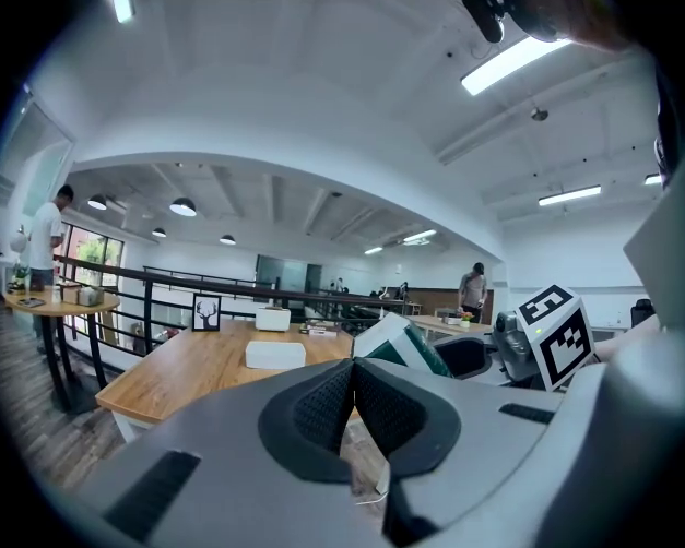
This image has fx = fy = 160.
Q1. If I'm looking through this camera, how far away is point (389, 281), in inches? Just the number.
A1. 224.6

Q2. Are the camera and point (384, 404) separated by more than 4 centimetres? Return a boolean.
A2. true

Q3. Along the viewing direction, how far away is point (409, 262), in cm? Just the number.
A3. 557.7

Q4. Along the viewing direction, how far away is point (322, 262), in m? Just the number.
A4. 5.976

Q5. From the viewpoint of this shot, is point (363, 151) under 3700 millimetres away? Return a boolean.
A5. true

